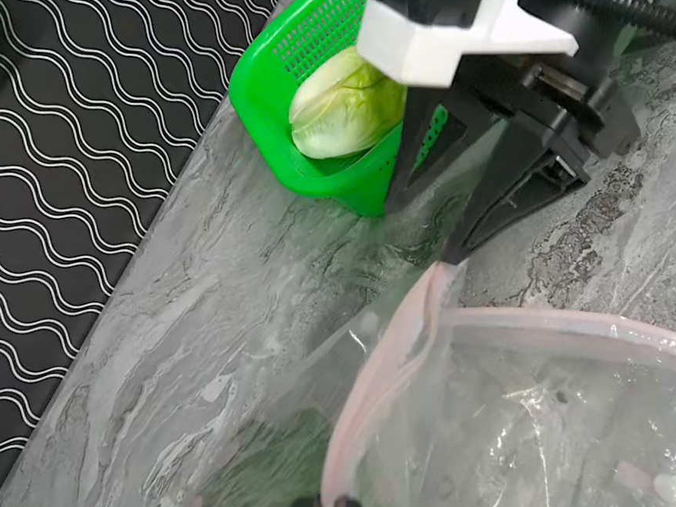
1. The point at (192, 292) is how far from the point at (520, 35)? (in centimeters)
45.4 centimetres
2. Where along the depth axis is the point at (285, 318), counting from the camera? (in centimeters)
49.1 centimetres
3. How far into the scene is the point at (40, 123), counting from the camera? (in centimeters)
58.9 centimetres
4. I'd like the distance from the camera to the point at (169, 219). (in centimeters)
65.8 centimetres
5. Range to the point at (192, 292)? (in centimeters)
57.0 centimetres
6. Quick one: depth of the point at (542, 65)? (in centimeters)
22.5 centimetres
7. Let me check the distance from the point at (285, 318) to the point at (169, 219). (in centimeters)
25.3 centimetres
